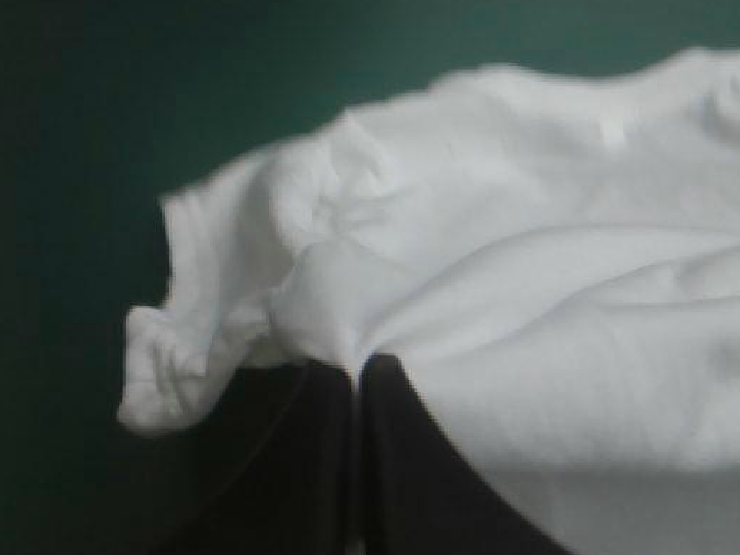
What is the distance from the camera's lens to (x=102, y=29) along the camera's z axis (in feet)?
1.179

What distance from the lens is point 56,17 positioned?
1.179 ft

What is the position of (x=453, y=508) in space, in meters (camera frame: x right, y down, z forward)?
(0.008, 0.024, 0.076)

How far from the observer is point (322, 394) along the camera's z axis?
10.1 centimetres

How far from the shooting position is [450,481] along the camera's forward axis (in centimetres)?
8.1

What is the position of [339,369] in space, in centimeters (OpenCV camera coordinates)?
(-0.5, 1.4, 11.0)

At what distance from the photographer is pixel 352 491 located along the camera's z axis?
0.363 feet

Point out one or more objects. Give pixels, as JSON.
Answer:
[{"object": "T-shirt", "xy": [588, 299]}]

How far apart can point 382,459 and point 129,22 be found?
0.342 meters

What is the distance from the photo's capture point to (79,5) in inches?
14.28

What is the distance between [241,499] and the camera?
77mm

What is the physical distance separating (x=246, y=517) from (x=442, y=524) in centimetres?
2.0

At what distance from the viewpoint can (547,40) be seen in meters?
0.385
